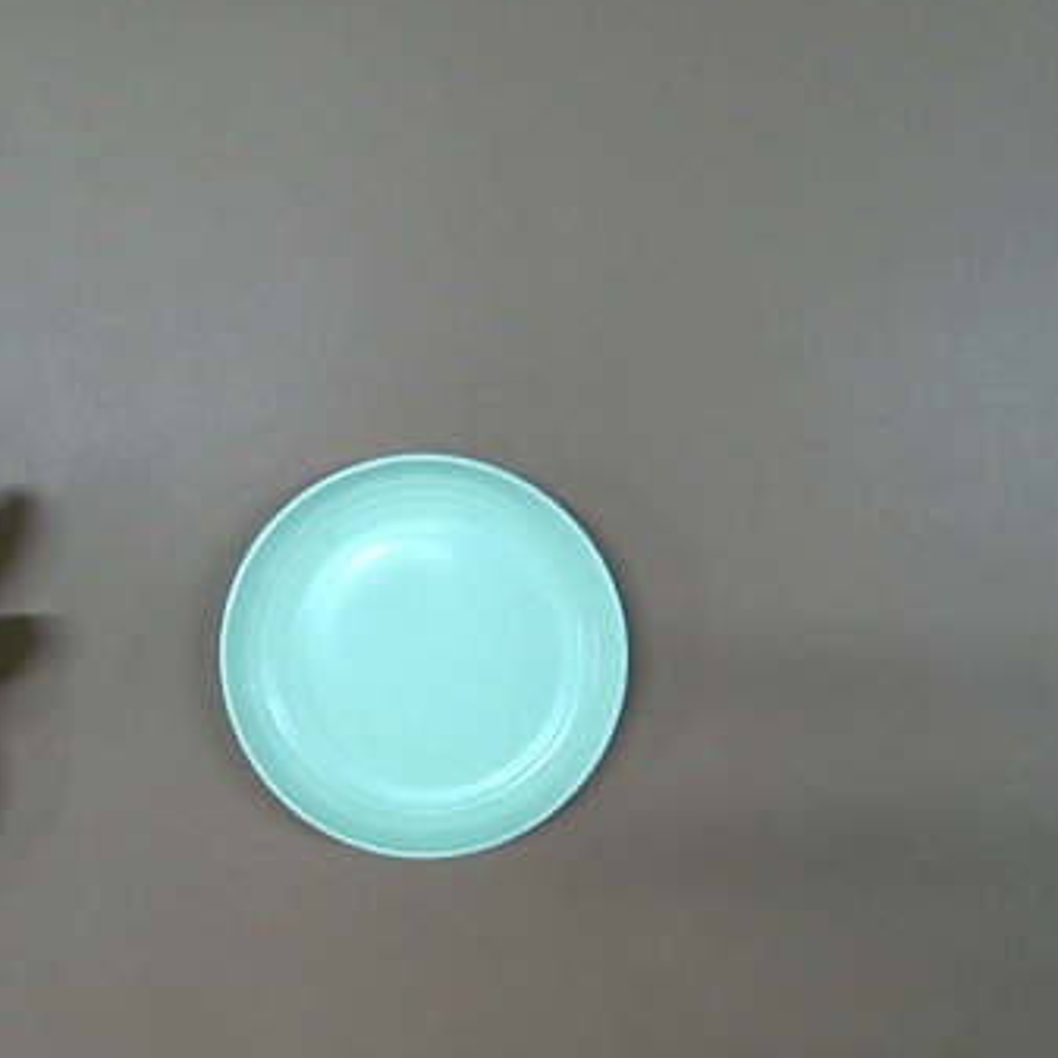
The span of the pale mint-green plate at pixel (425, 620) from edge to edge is 19.9 centimeters.
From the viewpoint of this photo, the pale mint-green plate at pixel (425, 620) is 61.3 centimeters away.
